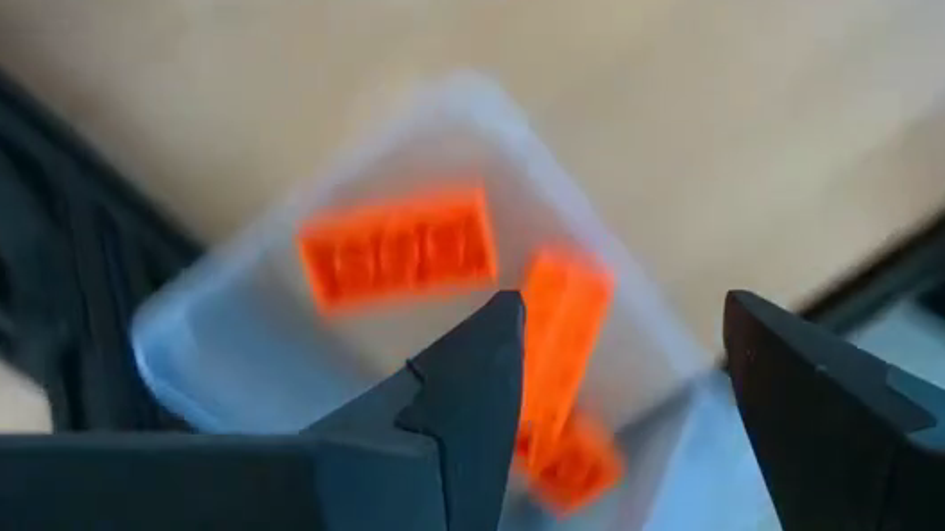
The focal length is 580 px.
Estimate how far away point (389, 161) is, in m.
0.22
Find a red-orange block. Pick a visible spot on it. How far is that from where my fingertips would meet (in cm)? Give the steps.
Where the fingertips would meet: pixel (615, 320), depth ~ 11.0 cm
Red-orange block: pixel (396, 249), depth ~ 19.5 cm
Ahead = object depth - fingertip depth = 19.5 - 11.0 = 8.5 cm
Right of the fingertips ~ -6.6 cm
Down from the fingertips ~ -0.9 cm
Distance = sqrt(ahead**2 + right**2 + down**2) = sqrt(8.5**2 + (-6.6)**2 + (-0.9)**2) = 10.8 cm
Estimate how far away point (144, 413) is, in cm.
15.6
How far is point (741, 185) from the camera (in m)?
0.24
